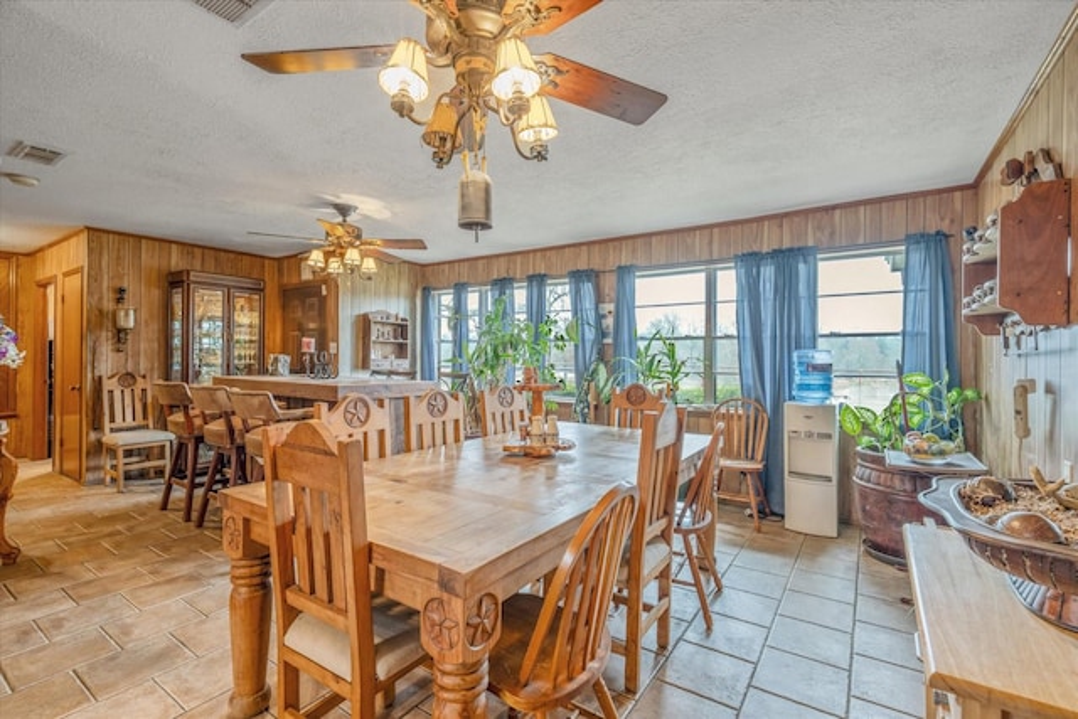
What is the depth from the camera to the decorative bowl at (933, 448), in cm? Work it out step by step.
Edges: (902, 443), (956, 453)
Actual span across the view ≈ 32.1 cm
Span in the image = sqrt((956 - 902)^2 + (453 - 443)^2) = 55 px
Focal length ≈ 510 px
Depth = focal length * actual span / span in the image = 510 * 32.1 / 55 = 297.7 cm
